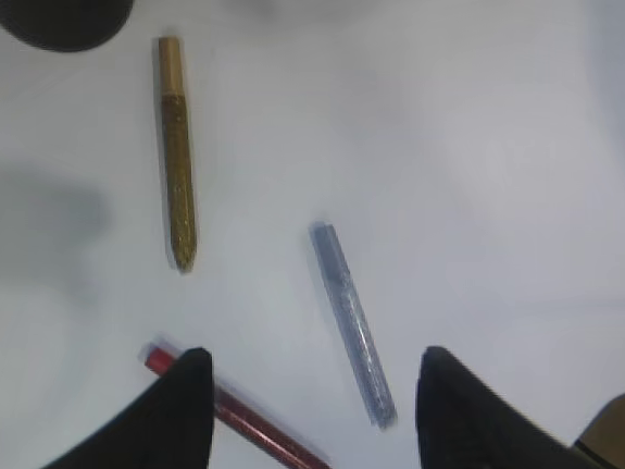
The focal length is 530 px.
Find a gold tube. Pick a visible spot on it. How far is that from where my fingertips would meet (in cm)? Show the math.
Where the fingertips would meet: pixel (316, 384), depth ≈ 12.0 cm
Gold tube: pixel (176, 152), depth ≈ 30.0 cm
Forward = object depth − fingertip depth = 30.0 − 12.0 = 18.0 cm
Right of the fingertips ≈ -7.5 cm
Down from the fingertips ≈ -8.3 cm
Distance = √(forward² + right² + down²) = √(18.0² + (-7.5)² + (-8.3)²) = 21.2 cm
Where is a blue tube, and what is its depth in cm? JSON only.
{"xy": [350, 322], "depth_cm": 33.3}
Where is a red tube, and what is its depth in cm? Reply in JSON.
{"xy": [238, 416], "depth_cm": 30.8}
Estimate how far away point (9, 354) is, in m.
0.28
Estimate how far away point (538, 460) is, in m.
0.07
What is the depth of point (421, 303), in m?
0.35
